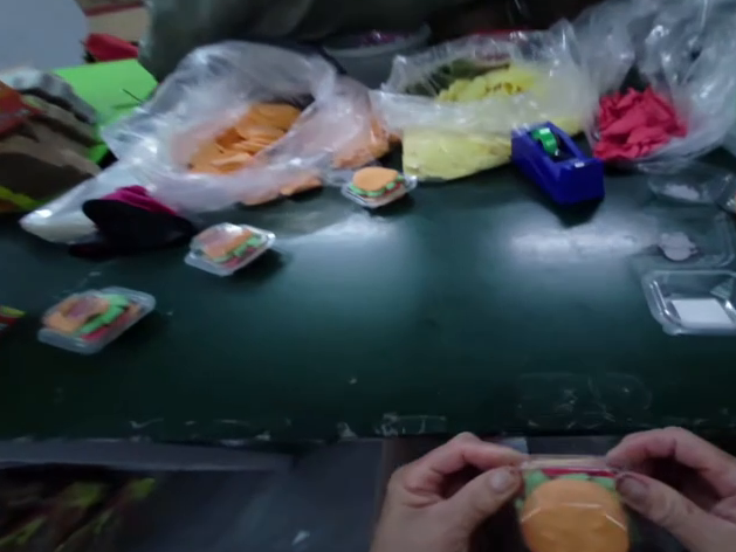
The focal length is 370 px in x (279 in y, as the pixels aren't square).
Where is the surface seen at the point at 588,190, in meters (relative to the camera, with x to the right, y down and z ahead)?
(0.248, -0.131, 0.373)

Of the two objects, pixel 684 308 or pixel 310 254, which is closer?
pixel 684 308

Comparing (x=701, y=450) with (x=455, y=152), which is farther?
(x=455, y=152)

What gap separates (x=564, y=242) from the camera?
0.368m

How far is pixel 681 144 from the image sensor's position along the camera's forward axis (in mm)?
365

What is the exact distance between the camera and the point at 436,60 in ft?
1.871

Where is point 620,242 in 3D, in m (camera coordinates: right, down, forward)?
(0.263, -0.048, 0.338)

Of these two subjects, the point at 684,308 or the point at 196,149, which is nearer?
the point at 684,308

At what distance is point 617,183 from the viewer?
1.402ft

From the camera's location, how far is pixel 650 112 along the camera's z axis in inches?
16.82

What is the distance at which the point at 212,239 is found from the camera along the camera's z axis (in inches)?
19.36

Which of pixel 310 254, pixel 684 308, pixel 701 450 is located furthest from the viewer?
pixel 310 254

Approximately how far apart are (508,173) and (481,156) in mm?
68

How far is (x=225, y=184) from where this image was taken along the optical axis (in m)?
0.586

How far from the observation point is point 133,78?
6.011 feet

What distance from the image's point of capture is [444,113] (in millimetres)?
463

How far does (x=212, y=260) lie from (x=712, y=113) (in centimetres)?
62.5

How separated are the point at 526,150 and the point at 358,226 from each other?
25.5 cm

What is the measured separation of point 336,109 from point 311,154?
0.378 ft

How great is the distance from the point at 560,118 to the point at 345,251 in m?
0.413

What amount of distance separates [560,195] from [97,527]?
137.3 centimetres

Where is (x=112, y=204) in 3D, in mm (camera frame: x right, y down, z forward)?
(-319, -125, 594)

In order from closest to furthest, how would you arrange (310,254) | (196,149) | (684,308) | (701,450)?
(701,450), (684,308), (310,254), (196,149)
